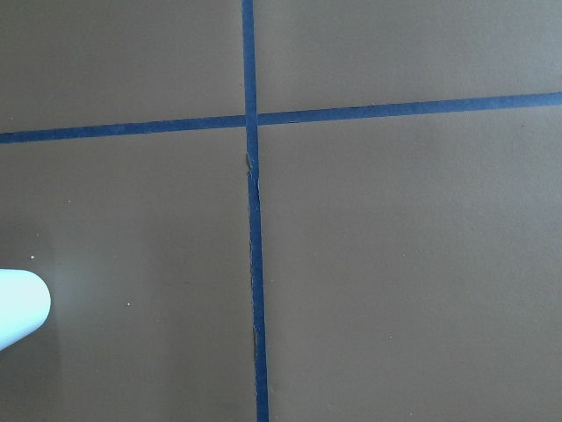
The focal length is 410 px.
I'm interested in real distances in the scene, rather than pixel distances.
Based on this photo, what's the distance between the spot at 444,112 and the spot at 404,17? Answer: 88 mm
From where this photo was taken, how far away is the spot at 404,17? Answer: 345 mm
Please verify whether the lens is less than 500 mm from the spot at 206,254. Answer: yes
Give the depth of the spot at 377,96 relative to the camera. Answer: 346 mm
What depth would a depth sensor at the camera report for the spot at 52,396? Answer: 366 mm
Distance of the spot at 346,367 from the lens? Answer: 342 mm
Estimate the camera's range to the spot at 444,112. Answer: 340 mm
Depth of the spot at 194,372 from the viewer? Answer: 354 mm
